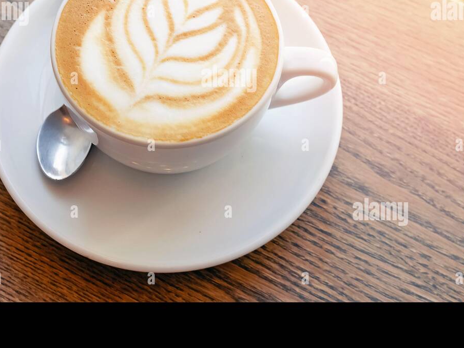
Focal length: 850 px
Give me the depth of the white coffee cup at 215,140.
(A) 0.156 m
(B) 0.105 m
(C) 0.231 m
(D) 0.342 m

(D) 0.342 m

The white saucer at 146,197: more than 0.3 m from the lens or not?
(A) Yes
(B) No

(A) Yes

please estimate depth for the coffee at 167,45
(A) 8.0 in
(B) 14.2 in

(B) 14.2 in

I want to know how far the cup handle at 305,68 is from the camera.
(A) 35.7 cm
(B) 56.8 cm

(A) 35.7 cm

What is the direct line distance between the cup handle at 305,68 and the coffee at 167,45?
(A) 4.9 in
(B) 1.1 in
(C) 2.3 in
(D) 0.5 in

(C) 2.3 in

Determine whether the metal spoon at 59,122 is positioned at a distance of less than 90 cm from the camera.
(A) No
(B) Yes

(B) Yes

